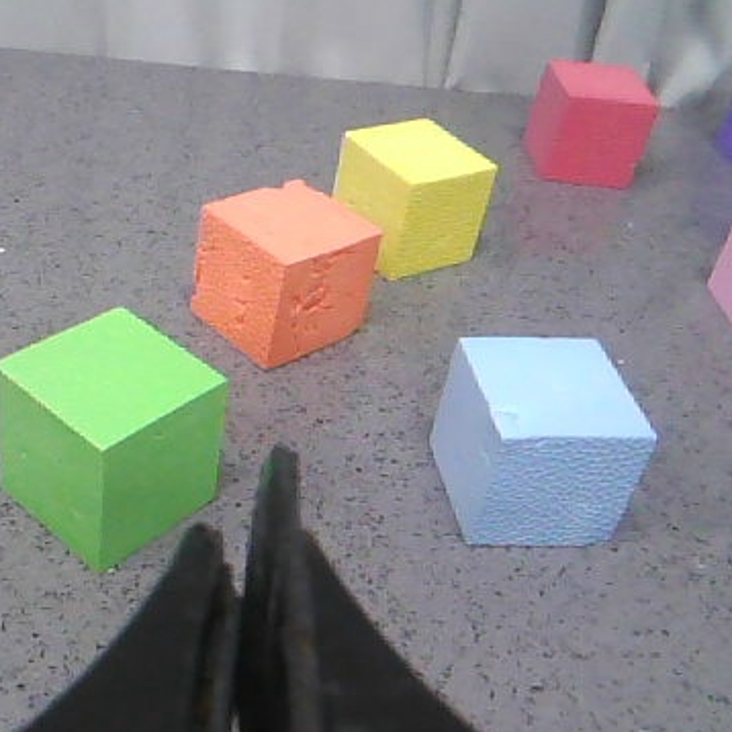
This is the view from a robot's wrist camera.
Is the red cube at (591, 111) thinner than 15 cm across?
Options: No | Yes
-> Yes
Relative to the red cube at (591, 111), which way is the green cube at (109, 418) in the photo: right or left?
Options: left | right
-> left
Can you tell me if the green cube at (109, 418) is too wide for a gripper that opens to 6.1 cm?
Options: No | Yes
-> Yes
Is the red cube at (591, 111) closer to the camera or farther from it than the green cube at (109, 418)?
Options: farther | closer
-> farther
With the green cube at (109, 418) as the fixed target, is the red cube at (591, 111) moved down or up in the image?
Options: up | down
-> down
